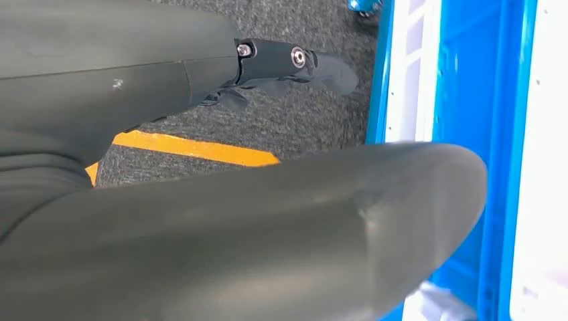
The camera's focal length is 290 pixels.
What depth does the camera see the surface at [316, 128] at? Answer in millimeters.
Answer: 507 mm, roughly.
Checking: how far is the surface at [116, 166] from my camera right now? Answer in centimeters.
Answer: Around 49.2 cm.
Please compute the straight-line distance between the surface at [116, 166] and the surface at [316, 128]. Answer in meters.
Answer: Straight line: 0.351 m.
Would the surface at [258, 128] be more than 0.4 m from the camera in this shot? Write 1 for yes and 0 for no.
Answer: 1
